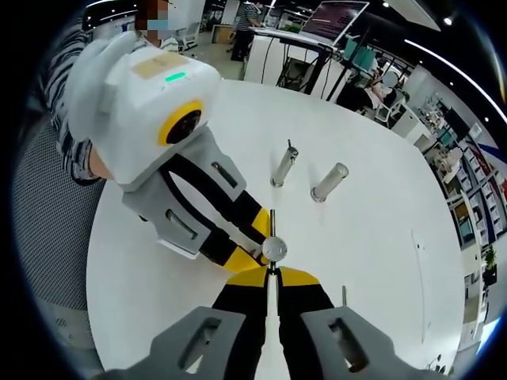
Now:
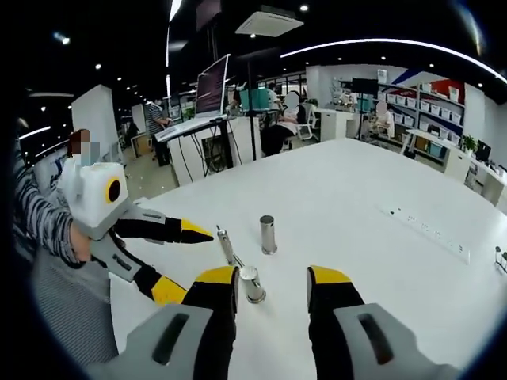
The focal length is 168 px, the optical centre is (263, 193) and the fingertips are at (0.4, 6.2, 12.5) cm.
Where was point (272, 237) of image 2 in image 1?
[331, 189]
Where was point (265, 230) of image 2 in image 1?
[331, 178]
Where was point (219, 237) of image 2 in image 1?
[288, 154]
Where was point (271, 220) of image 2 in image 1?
[345, 173]
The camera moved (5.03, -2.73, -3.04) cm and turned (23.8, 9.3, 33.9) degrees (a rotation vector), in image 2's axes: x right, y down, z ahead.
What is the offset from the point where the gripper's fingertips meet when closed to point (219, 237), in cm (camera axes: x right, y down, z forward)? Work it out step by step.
Same point in image 1: (288, 154)
Lens distortion: small
Without the rotation = (288, 154) rotated by (-23.8, -9.3, -33.9) degrees = (256, 222)
Shift in x = 256 - 219 = 37 px
Pixels from centre = 256 - 263 = -7 px
Depth = (focal length * move right - pixels from centre * move ahead) / shift = (168 * 5.03 - (-7) * (-3.04)) / 37 = (845.04 - 21.28) / 37 = 823.76 / 37 = 22.3 cm
Right of the camera: about -6.1 cm
Down from the camera: about 6.1 cm
From the fingertips = (right, down, depth) - fingertips = (-6.1, 6.1, 22.3) - (0.4, 6.2, 12.5) = (-6.5, -0.1, 9.8) cm
Is that point where the fingertips would close? no
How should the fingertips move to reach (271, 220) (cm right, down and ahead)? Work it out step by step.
Same point in image 1: (345, 173)
Lens distortion: too large to triangulate
Estimated depth: about 23.3 cm
Right of the camera = (x - centre x) * depth / focal length = (271 - 263) * 23.3 / 168 = 1.1 cm
Down from the camera = (y - centre y) * depth / focal length = (220 - 193) * 23.3 / 168 = 3.7 cm
From the fingertips = (right, down, depth) - fingertips = (1.1, 3.7, 23.3) - (0.4, 6.2, 12.5) = (0.7, -2.5, 10.8) cm
Is that point where the fingertips would close? no
